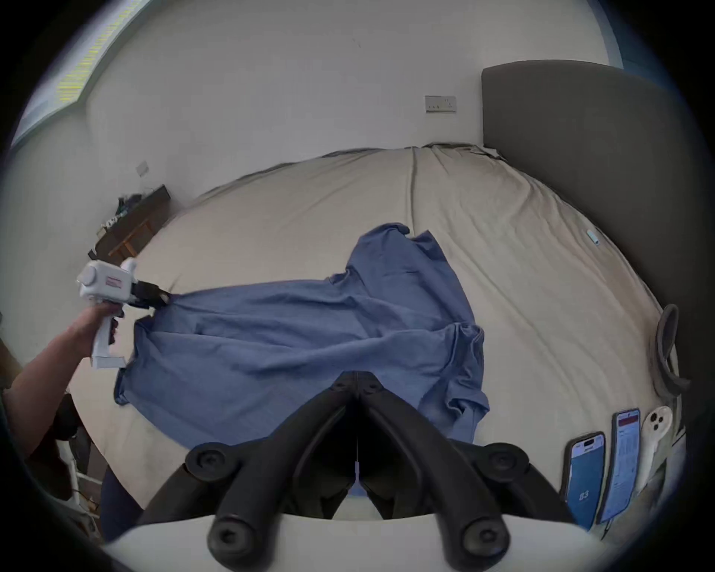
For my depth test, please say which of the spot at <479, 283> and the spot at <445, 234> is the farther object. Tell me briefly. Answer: The spot at <445, 234> lies farther out.
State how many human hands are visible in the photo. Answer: There is one human hand visible.
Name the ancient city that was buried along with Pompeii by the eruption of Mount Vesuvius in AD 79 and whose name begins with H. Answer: Herculaneum
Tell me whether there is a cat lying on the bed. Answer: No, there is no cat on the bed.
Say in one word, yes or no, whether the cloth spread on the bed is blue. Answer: Yes
